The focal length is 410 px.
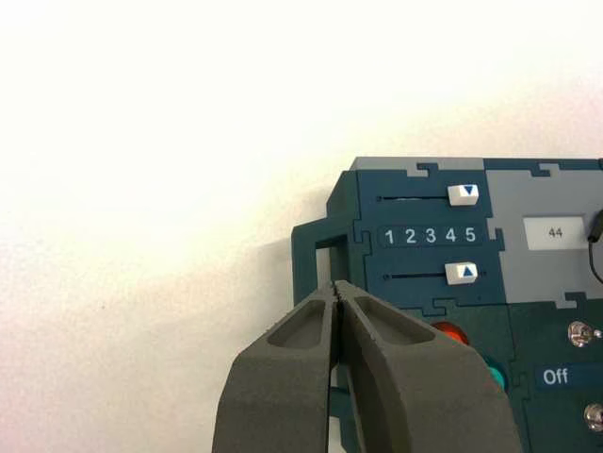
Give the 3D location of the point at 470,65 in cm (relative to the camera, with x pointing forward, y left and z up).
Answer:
(42.6, -17.8, 16.9)

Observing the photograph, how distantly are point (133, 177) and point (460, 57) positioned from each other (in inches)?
13.75

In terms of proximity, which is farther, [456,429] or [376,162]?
[376,162]

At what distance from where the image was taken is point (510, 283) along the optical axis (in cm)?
28.3

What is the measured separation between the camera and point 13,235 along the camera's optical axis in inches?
13.21

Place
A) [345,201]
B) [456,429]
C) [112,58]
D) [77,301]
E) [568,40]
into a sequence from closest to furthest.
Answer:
[456,429] → [345,201] → [77,301] → [112,58] → [568,40]

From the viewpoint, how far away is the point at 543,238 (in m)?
0.29

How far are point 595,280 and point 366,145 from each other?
215 millimetres

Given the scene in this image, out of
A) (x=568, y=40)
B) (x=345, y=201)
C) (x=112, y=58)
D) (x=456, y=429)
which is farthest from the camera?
(x=568, y=40)

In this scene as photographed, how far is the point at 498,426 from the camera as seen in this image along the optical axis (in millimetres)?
69

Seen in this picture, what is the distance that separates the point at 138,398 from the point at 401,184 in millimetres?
258

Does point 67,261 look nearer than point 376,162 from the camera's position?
No

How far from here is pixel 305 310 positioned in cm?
10.9

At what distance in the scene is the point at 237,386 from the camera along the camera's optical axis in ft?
0.24

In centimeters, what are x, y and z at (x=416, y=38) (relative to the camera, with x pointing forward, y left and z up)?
(42.6, -12.1, 19.8)

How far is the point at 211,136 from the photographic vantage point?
0.37m

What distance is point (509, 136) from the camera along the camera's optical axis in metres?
0.41

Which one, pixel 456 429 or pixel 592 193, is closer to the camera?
pixel 456 429

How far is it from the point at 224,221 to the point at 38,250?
0.15 metres

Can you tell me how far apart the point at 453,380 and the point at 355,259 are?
0.20m

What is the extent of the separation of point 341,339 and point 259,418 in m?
0.06

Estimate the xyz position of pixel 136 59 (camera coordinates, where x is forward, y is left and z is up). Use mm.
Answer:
(385, 155, 157)

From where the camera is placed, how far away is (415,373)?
0.248 ft
